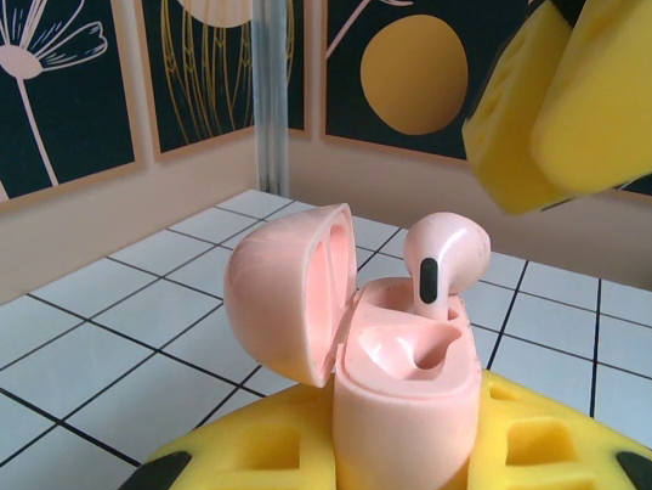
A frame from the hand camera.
If a tool must reach the lid from the side not facing the earbud located at (446, 247), is that right or left, from the camera's view?
left
After rotating the image 180 degrees, is the earbud located at (446, 247) on the left or right of the lid?
left
